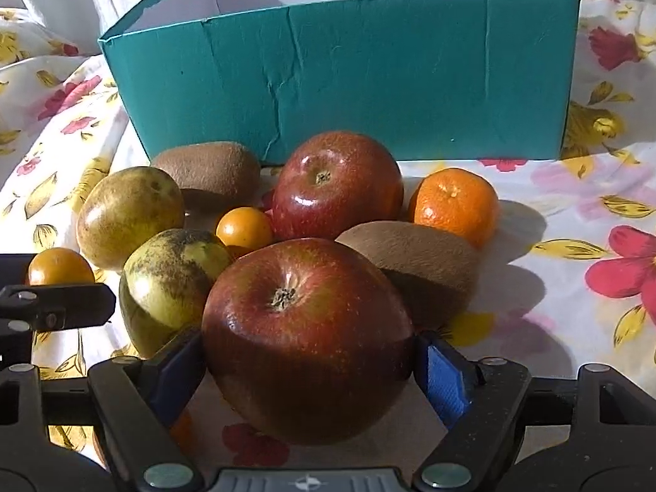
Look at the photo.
Q: From the camera's view, to reach the tangerine, which way must the tiny orange fruit at x=243, y=229 travel horizontally?
A: right
Q: Is the large red apple too wide for the jaws at an opening of 3 cm?
A: Yes.
Q: Is the large red apple a place that the tiny orange fruit at x=243, y=229 reaches by moving closer to the camera or farther from the camera?
A: closer
Q: Please say whether the open teal cardboard box at x=346, y=78 appears left or right of the tangerine in the photo.
A: left
Q: Seen from the camera, does the open teal cardboard box at x=346, y=78 appear closer or farther than the large red apple?
A: farther
Q: Relative to where the large red apple is in the frame, is the tangerine up or down?
A: up
Q: would the tangerine travel farther from the camera or closer to it on its way to the large red apple?
A: closer
Q: The direction from the open teal cardboard box at x=346, y=78 to the tangerine in the image: down or up?
A: down
